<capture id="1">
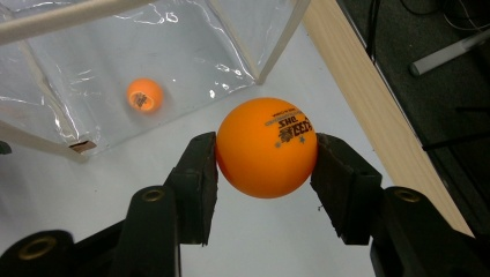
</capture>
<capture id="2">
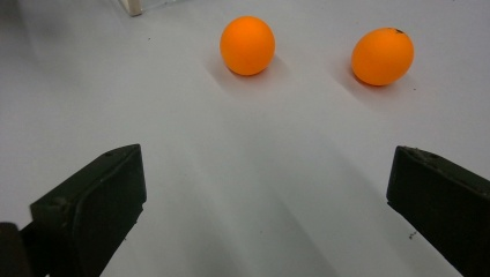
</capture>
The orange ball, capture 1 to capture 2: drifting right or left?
right
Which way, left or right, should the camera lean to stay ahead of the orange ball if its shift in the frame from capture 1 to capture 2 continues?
right
